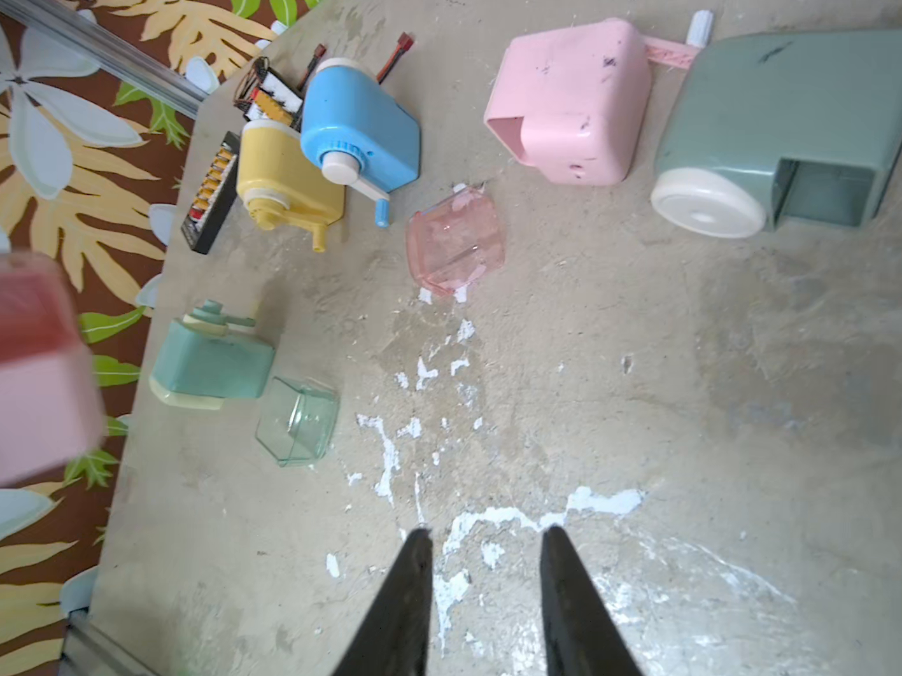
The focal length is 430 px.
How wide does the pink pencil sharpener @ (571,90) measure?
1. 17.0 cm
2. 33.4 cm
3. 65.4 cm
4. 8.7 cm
4
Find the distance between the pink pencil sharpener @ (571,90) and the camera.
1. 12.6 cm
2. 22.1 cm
2
